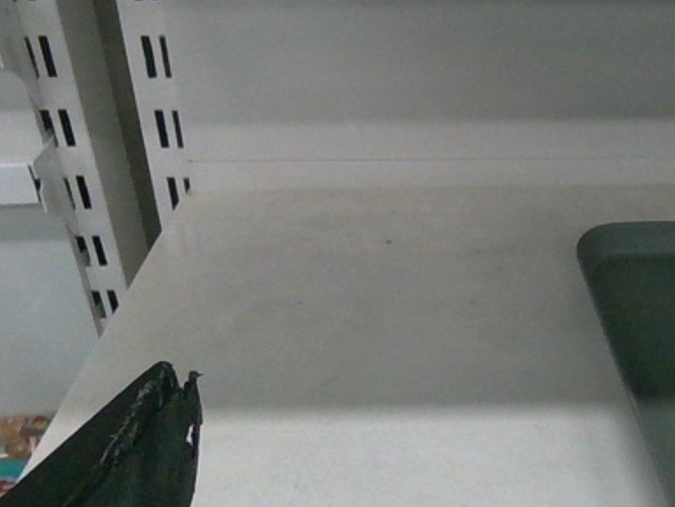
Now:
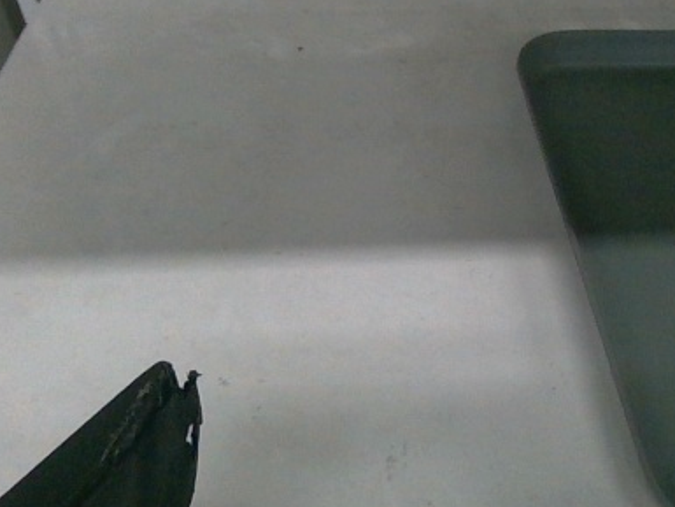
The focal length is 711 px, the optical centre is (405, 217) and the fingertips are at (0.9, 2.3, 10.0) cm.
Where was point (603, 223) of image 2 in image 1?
[660, 387]
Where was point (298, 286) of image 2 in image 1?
[388, 439]
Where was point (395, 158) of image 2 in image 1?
[470, 331]
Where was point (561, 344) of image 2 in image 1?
[627, 496]
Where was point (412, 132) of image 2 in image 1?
[486, 310]
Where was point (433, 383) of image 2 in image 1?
out of view
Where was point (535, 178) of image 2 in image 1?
[597, 349]
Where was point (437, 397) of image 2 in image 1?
out of view
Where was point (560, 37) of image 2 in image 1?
[614, 228]
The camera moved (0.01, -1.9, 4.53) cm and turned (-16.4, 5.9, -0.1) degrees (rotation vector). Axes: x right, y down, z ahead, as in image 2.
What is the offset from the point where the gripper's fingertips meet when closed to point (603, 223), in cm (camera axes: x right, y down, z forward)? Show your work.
In image 1: (660, 387)
Lens distortion: small
Corrected for the turn = (660, 387) rotated by (16.4, -5.9, 0.1) degrees = (574, 179)
Disparity in y = 179 − 223 = -44 px
Pixels from centre = 179 − 217 = -38 px
Depth = (focal length × move down − pixels from centre × move ahead) / disparity = (711 × (-1.9) − (-38) × 4.53) / (-44) = (-1350.9 − (-172.14)) / (-44) = -1178.76 / (-44) = 26.8 cm
Right of the camera = (x − centre x) × depth / focal length = (603 − 405) × 26.8 / 711 = 7.5 cm
Down from the camera = (y − centre y) × depth / focal length = (223 − 217) × 26.8 / 711 = 0.2 cm
Offset = (right, down, depth) − fingertips = (7.5, 0.2, 26.8) − (0.9, 2.3, 10.0) = (6.6, -2.1, 16.8) cm
Between the fingers? no
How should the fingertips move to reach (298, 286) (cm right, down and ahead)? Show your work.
In image 1: (388, 439)
Lens distortion: small
Corrected for the turn = (388, 439) rotated by (16.4, -5.9, 0.1) degrees = (316, 229)
Disparity in y = 229 − 286 = -57 px
Pixels from centre = 229 − 217 = 12 px
Depth = (focal length × move down − pixels from centre × move ahead) / disparity = (711 × (-1.9) − 12 × 4.53) / (-57) = (-1350.9 − 54.36) / (-57) = -1405.26 / (-57) = 24.7 cm
Right of the camera = (x − centre x) × depth / focal length = (298 − 405) × 24.7 / 711 = -3.7 cm
Down from the camera = (y − centre y) × depth / focal length = (286 − 217) × 24.7 / 711 = 2.4 cm
Offset = (right, down, depth) − fingertips = (-3.7, 2.4, 24.7) − (0.9, 2.3, 10.0) = (-4.6, 0.1, 14.7) cm
Between the fingers? no
